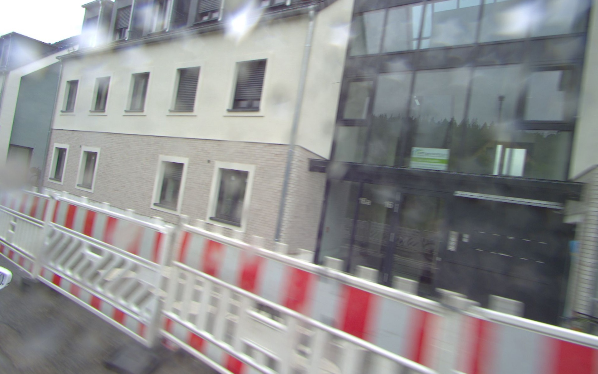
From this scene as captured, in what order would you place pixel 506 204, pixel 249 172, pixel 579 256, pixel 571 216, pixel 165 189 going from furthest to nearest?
pixel 165 189 > pixel 249 172 > pixel 506 204 > pixel 571 216 > pixel 579 256

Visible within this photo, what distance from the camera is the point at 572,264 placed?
580 centimetres

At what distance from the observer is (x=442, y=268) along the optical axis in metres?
6.94

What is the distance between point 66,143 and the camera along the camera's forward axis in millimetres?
12994

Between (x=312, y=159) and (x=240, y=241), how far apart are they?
2700mm

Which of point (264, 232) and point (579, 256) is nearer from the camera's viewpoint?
point (579, 256)

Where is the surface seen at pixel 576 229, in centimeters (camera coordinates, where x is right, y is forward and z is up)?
(515, 572, -61)

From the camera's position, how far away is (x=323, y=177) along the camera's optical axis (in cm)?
841

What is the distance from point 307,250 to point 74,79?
12.7 meters

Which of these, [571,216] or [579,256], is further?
[571,216]

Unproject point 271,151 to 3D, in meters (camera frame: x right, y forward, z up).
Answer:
(-0.71, 7.50, 1.04)

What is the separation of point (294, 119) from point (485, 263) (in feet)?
17.0

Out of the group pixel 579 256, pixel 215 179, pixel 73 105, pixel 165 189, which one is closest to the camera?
pixel 579 256

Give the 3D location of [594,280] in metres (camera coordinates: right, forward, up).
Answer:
(4.19, 4.38, -1.17)

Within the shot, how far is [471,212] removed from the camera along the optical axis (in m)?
6.78

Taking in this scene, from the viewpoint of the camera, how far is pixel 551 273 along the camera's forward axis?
5.98m

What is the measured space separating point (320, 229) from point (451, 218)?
3.26 metres

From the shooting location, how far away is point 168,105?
9.71 m

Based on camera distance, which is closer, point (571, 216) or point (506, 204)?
point (571, 216)

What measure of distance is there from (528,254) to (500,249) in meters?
0.48

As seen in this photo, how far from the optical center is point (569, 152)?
5991 millimetres

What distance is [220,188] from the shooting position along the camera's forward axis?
27.7ft

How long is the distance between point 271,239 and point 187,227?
3.01m
